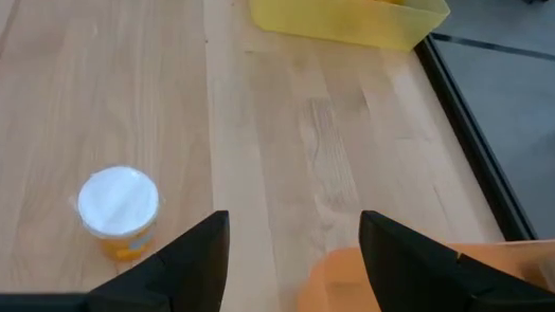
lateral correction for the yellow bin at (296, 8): right by 0.030m
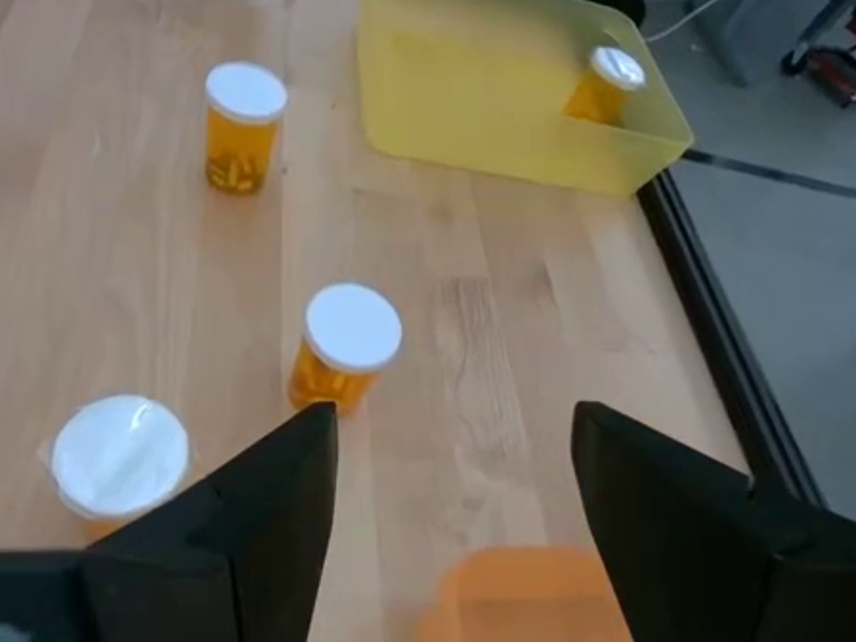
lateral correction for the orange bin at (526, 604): right by 0.052m
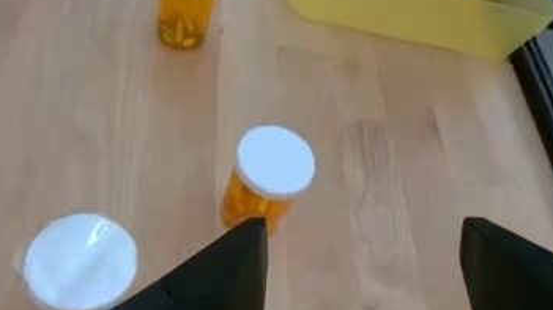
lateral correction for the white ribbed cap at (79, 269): left by 0.110m
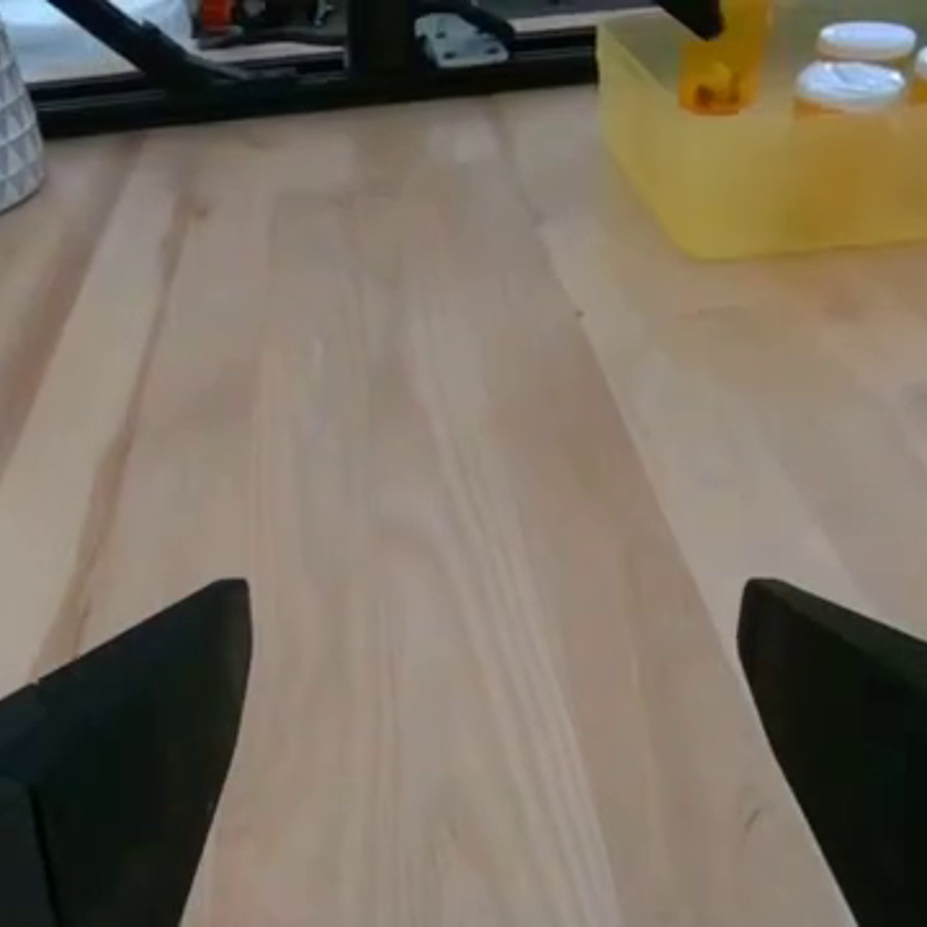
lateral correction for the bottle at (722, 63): right by 0.140m
